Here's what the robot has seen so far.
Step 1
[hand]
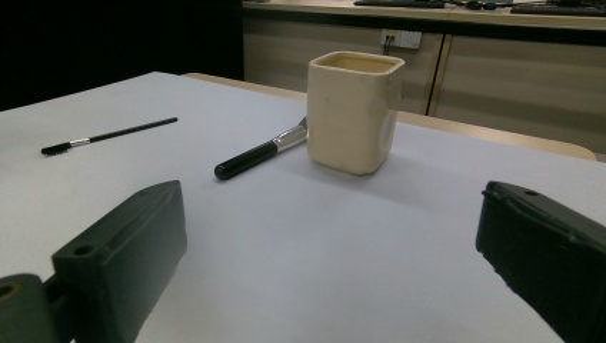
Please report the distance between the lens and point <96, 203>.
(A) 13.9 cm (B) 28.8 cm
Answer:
(B)
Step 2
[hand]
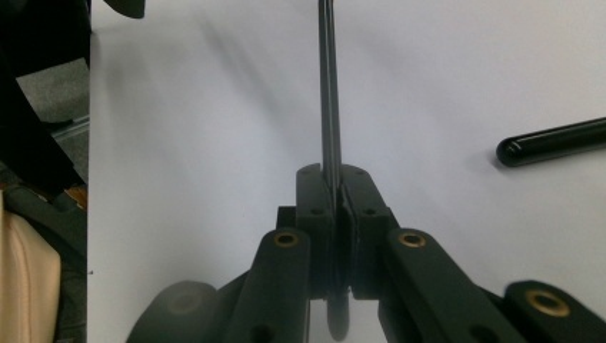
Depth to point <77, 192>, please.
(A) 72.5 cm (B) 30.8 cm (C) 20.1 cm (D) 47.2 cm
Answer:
(B)
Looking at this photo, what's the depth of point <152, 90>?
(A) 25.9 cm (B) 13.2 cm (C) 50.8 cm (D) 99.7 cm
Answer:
(A)
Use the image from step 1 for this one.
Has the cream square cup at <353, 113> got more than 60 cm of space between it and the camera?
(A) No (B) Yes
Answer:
(A)
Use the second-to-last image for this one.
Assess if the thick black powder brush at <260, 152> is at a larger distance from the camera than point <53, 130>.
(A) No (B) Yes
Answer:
(A)
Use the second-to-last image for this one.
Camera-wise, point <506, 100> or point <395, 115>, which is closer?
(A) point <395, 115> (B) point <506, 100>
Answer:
(A)
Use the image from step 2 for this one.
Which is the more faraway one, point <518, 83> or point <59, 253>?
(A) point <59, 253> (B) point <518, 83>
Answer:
(A)
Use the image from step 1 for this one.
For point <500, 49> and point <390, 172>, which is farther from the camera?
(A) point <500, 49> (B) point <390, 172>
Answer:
(A)
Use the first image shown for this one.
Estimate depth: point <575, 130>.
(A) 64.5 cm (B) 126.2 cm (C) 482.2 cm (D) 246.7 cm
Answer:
(B)
